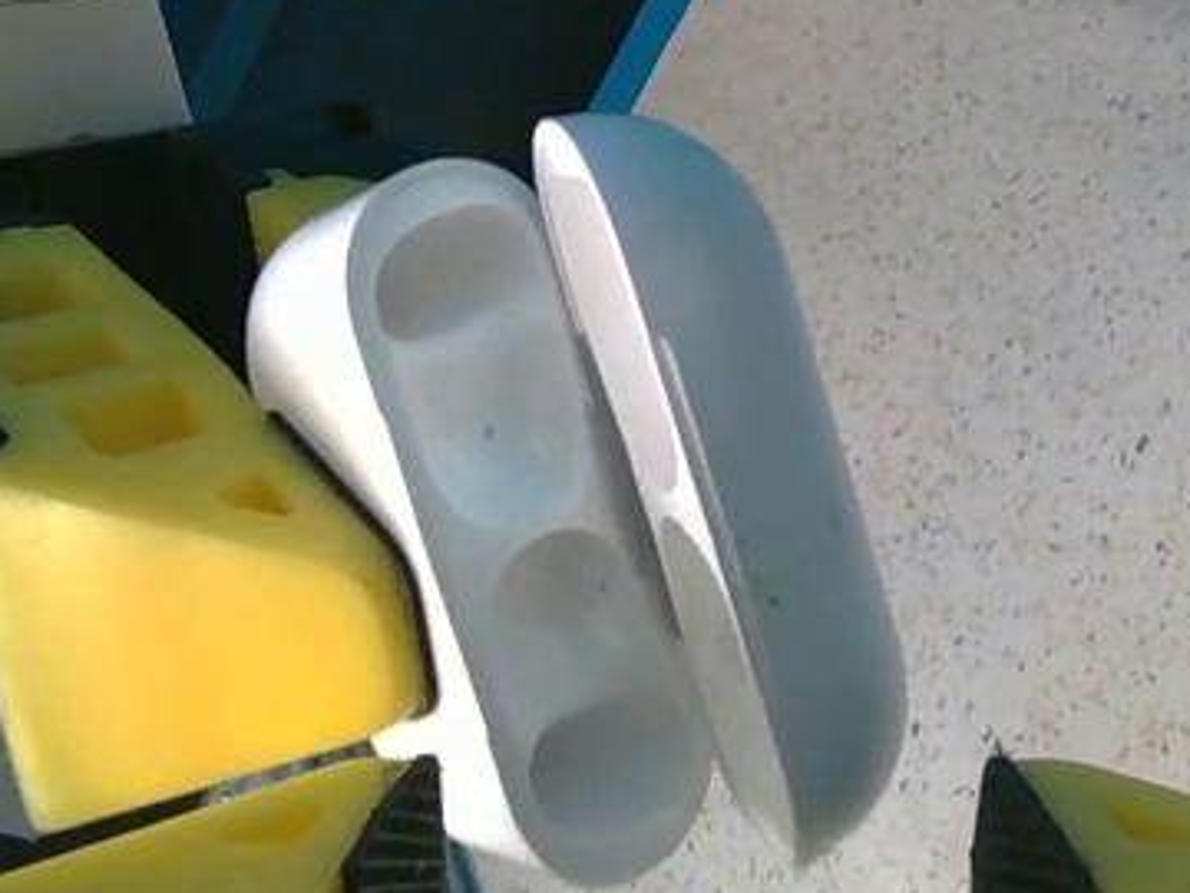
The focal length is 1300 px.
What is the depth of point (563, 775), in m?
0.100
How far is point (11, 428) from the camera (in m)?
0.105
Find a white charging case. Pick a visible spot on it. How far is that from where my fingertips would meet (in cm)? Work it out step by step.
Where the fingertips would meet: pixel (708, 821), depth ~ 9.3 cm
White charging case: pixel (563, 385), depth ~ 10.4 cm
Ahead = object depth - fingertip depth = 10.4 - 9.3 = 1.1 cm
Right of the fingertips ~ -1.1 cm
Down from the fingertips ~ -3.1 cm
Distance = sqrt(ahead**2 + right**2 + down**2) = sqrt(1.1**2 + (-1.1)**2 + (-3.1)**2) = 3.5 cm
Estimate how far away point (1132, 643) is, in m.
0.329
